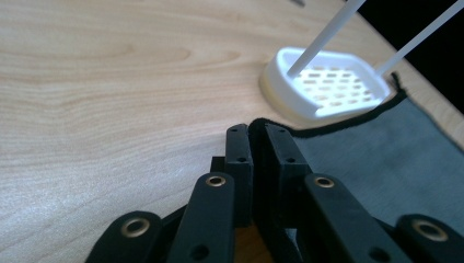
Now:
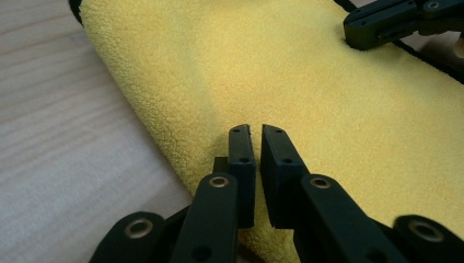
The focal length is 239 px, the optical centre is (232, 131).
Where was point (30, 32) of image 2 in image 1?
hidden
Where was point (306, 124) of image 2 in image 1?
out of view
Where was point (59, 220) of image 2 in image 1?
out of view
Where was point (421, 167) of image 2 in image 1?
out of view
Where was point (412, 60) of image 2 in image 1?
out of view
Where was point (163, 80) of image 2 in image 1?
hidden
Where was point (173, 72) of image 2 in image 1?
hidden
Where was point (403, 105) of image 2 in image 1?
out of view
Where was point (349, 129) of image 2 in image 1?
out of view
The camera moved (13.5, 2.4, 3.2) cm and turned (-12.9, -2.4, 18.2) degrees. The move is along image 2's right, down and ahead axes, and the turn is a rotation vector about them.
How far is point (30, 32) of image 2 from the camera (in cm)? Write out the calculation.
In image 1: hidden, so can't triangulate
Estimated depth ≈ 12.4 cm
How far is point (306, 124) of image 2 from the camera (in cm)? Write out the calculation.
In image 1: out of view, so can't triangulate
Estimated depth ≈ 11.8 cm
